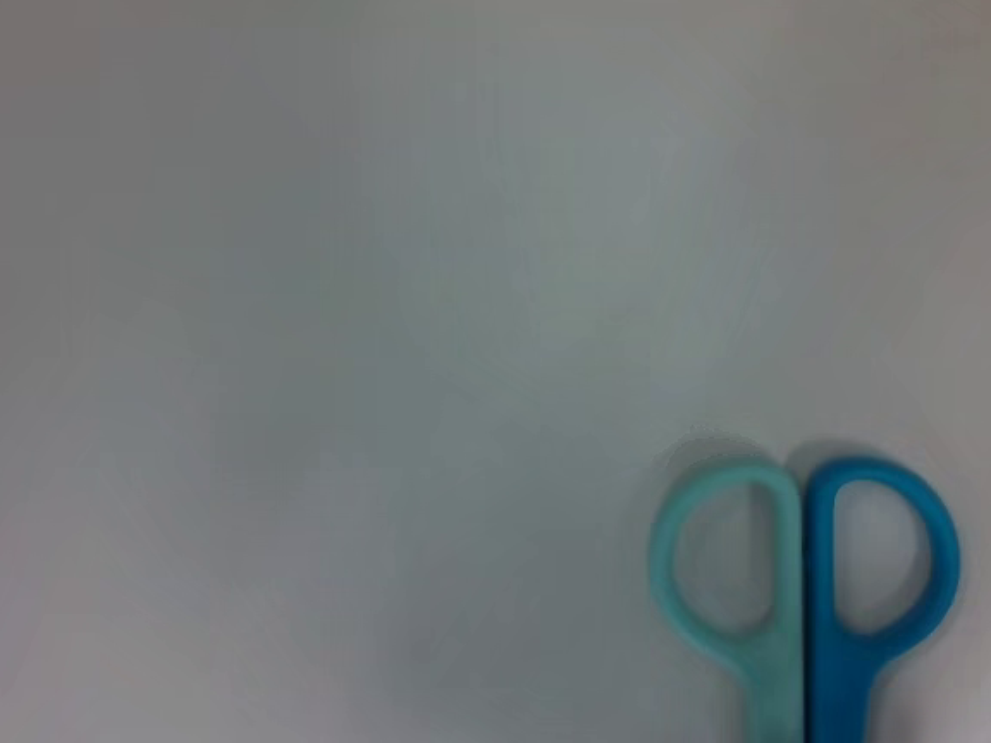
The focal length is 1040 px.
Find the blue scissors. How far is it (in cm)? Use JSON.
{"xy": [806, 669], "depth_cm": 18.0}
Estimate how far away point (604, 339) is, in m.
0.19
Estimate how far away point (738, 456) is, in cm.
18.4
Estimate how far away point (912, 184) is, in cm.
18.4
